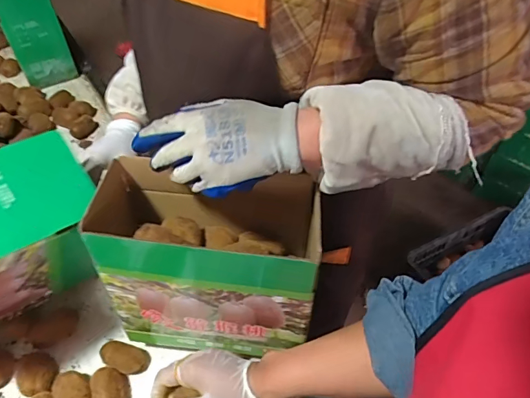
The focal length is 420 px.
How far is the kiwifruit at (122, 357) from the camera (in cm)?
58.9
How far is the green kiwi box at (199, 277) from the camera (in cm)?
52.6
